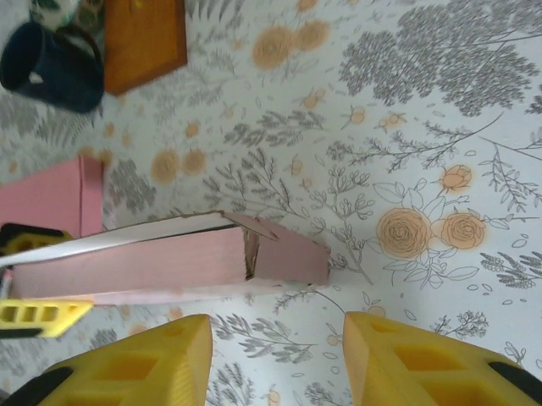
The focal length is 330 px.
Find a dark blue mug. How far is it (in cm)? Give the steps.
Location: (44, 68)
Opposite edges: (43, 101), (68, 25)
Span in pixels = √((68 − 43)² + (101 − 25)²) = 80 px
Physical span ≈ 9.4 cm
Distance from the camera = focal length × physical span ÷ span in pixels = 330 × 9.4 ÷ 80 = 38.8 cm
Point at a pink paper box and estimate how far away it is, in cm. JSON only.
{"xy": [59, 198], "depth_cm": 40.2}
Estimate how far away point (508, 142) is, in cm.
23.3
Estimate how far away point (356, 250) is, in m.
0.269
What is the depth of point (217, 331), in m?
0.315
